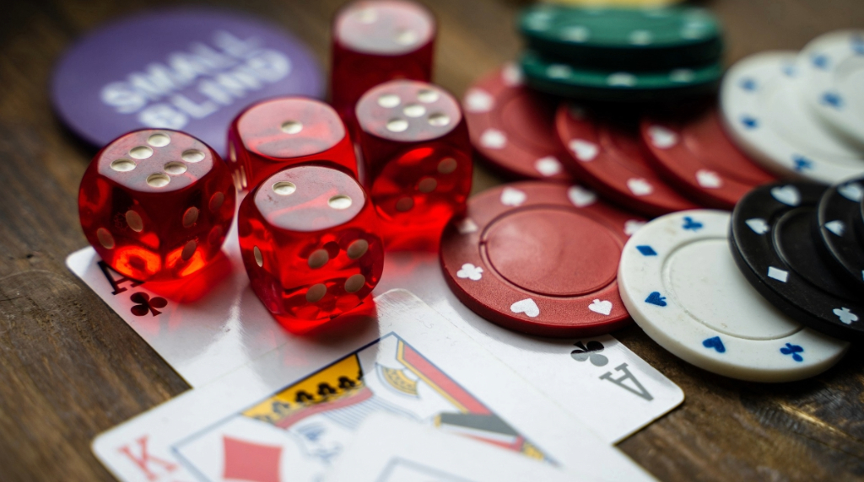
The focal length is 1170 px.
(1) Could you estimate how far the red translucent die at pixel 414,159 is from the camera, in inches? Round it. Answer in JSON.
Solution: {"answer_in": 8}
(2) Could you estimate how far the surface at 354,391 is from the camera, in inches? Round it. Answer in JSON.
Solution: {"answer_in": 7}
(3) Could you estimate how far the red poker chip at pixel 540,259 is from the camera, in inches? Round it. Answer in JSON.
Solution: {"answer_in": 8}
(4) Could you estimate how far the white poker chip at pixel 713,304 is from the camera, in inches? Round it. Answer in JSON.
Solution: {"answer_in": 8}
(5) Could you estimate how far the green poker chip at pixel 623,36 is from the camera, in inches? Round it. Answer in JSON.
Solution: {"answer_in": 9}
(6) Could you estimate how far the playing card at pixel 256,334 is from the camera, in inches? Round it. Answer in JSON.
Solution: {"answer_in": 7}
